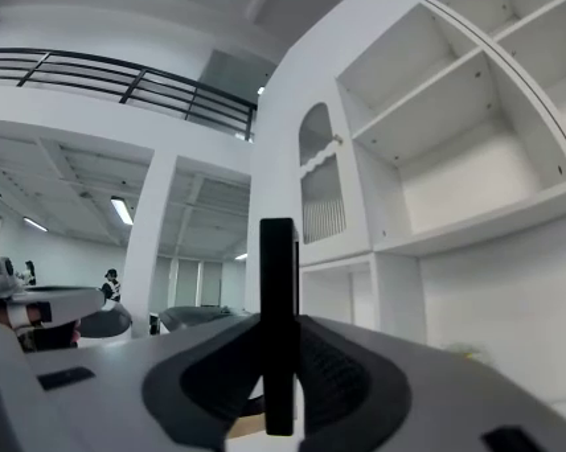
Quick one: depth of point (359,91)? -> Approximately 25 inches
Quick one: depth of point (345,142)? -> Approximately 20 inches
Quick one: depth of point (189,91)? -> Approximately 85 inches
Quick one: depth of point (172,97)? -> Approximately 79 inches
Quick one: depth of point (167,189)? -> Approximately 62 inches
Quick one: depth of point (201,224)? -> Approximately 137 inches
